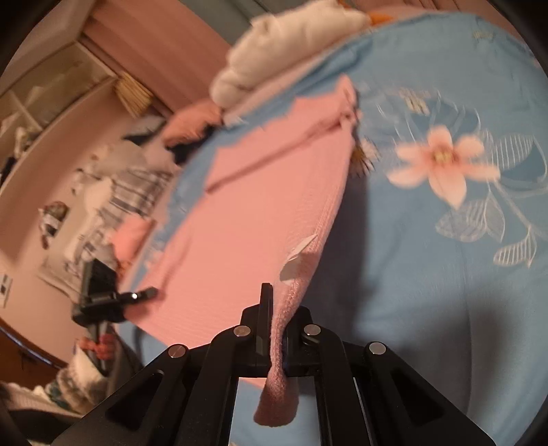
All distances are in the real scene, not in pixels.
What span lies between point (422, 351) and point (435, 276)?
0.143ft

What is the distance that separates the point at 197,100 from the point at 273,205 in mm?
1623

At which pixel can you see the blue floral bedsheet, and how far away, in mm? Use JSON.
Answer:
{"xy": [428, 274], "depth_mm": 98}

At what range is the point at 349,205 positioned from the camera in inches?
6.80

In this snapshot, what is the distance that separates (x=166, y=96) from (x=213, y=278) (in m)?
1.778

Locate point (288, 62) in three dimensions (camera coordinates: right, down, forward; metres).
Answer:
(0.045, -0.521, 0.483)

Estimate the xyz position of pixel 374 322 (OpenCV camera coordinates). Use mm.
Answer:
(59, 51, 106)

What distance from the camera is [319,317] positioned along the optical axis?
0.132 meters

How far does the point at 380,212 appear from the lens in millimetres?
148

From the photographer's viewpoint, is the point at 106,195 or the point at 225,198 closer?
the point at 225,198

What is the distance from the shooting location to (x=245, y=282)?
202 mm

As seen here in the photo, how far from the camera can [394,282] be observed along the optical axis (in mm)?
112

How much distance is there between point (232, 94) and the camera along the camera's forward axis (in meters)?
0.617

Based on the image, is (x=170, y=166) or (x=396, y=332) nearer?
(x=396, y=332)

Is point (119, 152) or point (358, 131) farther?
point (119, 152)

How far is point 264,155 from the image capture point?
34.1 centimetres

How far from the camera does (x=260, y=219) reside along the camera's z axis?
0.822 feet

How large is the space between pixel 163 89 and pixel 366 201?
1.837 metres

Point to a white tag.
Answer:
(296, 257)
